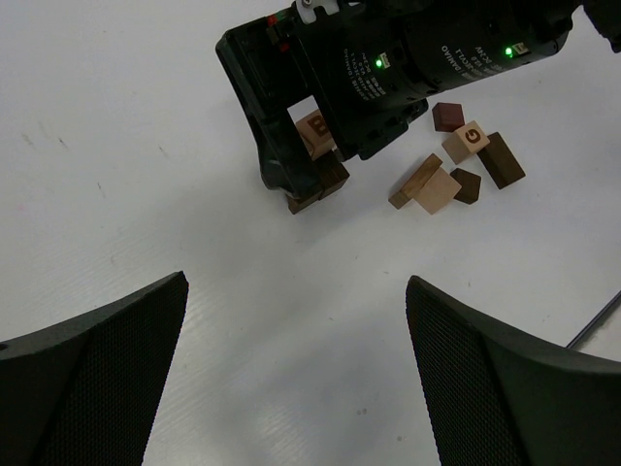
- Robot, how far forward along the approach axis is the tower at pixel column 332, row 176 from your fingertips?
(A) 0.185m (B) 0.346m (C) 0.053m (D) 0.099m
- A
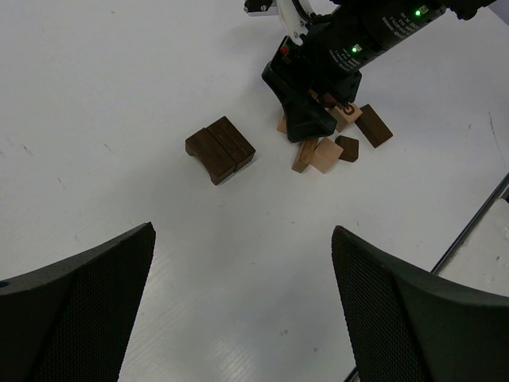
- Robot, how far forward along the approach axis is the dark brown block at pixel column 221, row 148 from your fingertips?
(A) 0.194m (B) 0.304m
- A
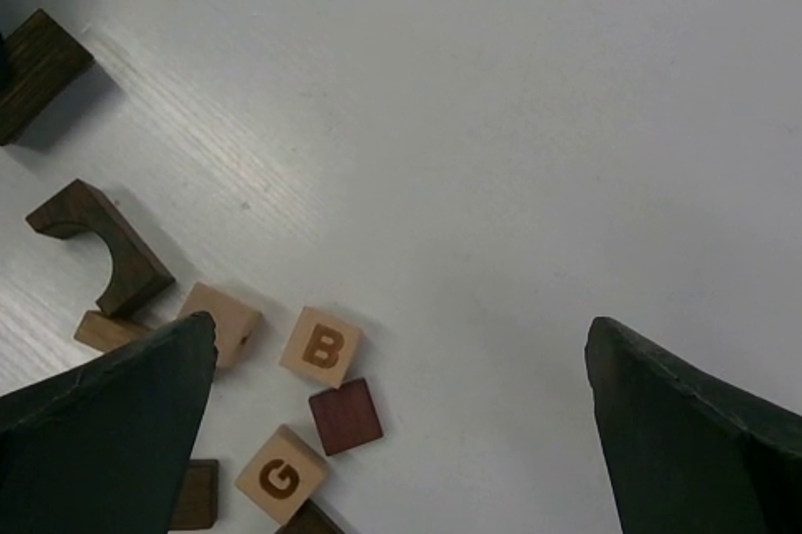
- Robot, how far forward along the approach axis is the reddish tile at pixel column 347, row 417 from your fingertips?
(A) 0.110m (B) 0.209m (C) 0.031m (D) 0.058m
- D
